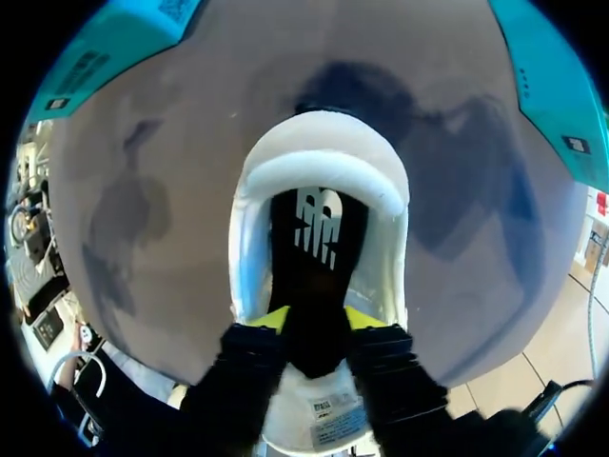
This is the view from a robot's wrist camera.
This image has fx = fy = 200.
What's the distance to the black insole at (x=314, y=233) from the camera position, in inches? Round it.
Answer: I'd say 5 inches.
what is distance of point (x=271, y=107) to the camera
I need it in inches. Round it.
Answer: 5 inches.
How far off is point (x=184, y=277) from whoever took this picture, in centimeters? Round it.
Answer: Estimated at 19 centimeters.
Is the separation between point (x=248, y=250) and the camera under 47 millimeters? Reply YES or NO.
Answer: NO
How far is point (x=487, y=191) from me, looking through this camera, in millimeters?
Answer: Around 159 millimeters.
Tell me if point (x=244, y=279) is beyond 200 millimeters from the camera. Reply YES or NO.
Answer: NO
